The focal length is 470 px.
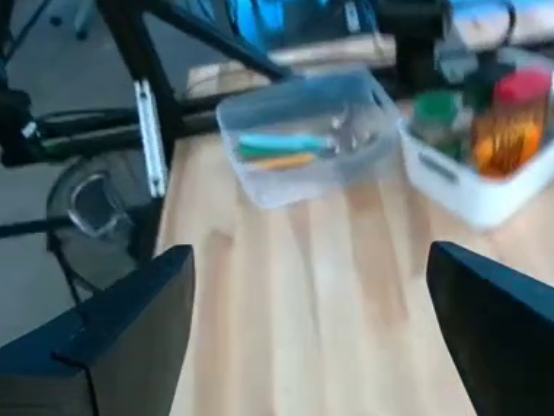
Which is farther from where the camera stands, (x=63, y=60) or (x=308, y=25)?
(x=63, y=60)

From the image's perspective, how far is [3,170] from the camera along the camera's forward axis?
2.167m

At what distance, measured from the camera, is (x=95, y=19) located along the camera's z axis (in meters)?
3.074

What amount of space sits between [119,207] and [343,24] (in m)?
1.573

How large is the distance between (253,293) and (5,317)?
142.9cm

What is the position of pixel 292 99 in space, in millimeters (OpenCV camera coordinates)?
(22, -149, 645)

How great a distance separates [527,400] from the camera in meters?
0.074

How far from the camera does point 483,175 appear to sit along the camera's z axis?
0.491 metres

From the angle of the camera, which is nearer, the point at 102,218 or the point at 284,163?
the point at 284,163

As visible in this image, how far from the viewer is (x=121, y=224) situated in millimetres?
1304

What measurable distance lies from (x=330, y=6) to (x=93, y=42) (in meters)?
1.449

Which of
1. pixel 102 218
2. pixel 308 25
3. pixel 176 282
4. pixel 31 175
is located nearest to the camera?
pixel 176 282

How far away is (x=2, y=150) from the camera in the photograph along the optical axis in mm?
715

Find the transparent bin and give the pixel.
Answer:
[314, 181]

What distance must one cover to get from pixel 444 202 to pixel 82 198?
100.2 centimetres

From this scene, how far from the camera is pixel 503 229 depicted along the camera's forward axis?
0.496m

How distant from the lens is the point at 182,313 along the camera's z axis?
9.6cm

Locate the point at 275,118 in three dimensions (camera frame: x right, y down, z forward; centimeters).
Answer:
(-0.2, -12.6, 66.4)
